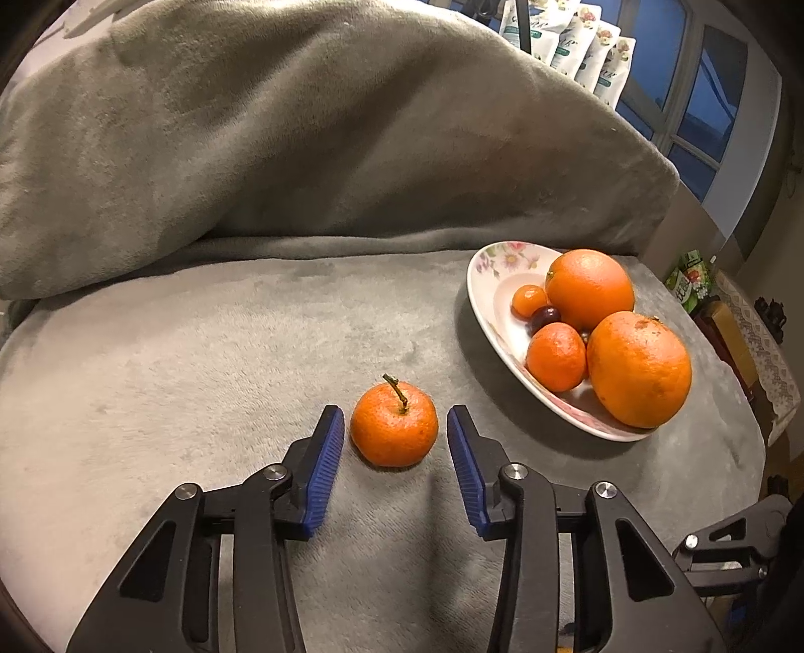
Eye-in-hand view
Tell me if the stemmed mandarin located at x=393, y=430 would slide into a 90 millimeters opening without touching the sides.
yes
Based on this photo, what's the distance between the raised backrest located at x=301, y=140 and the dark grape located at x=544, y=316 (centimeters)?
about 19.1 centimeters
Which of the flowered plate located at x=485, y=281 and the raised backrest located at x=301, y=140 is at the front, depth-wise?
the raised backrest
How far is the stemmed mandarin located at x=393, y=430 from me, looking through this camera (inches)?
about 4.4 inches
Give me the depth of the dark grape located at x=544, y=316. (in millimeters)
about 189 millimeters
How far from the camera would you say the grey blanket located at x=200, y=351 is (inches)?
about 5.5 inches
